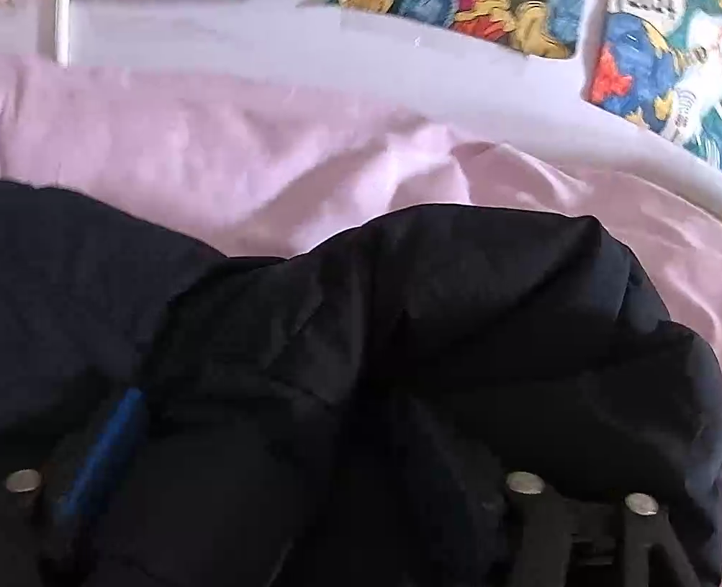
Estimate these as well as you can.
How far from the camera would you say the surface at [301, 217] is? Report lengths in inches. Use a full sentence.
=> The surface at [301, 217] lies at roughly 8 inches from the camera.
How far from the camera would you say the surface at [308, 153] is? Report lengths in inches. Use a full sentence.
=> The surface at [308, 153] lies at roughly 9 inches from the camera.
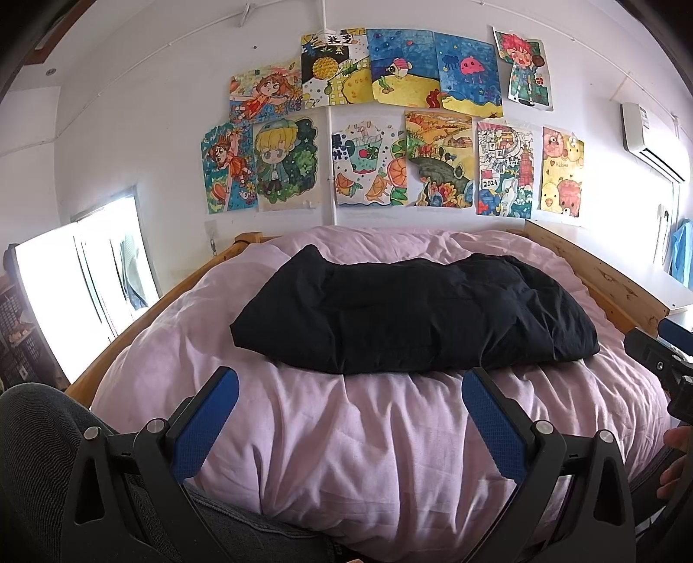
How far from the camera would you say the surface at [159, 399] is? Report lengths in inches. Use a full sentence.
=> The surface at [159, 399] lies at roughly 9 inches from the camera.
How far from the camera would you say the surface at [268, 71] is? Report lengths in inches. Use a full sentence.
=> The surface at [268, 71] lies at roughly 28 inches from the camera.
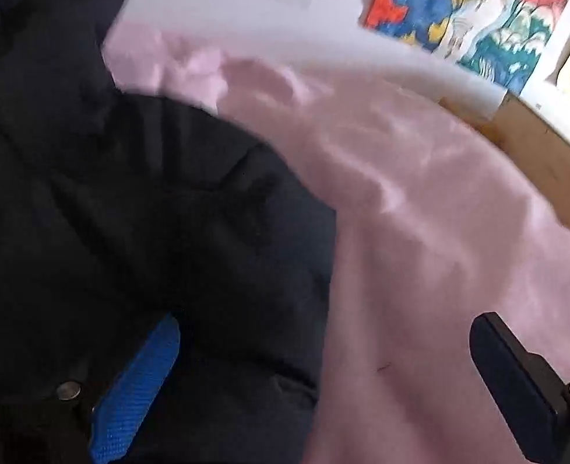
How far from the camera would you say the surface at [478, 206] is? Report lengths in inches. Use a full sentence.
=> The surface at [478, 206] lies at roughly 7 inches from the camera.
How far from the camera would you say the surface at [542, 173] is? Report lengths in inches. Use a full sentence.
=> The surface at [542, 173] lies at roughly 12 inches from the camera.
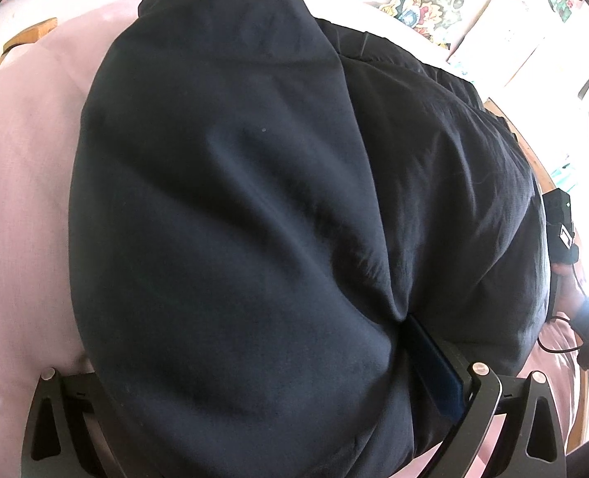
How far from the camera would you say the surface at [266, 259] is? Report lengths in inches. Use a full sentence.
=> The surface at [266, 259] lies at roughly 3 inches from the camera.
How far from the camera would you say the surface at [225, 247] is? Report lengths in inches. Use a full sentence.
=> The surface at [225, 247] lies at roughly 3 inches from the camera.
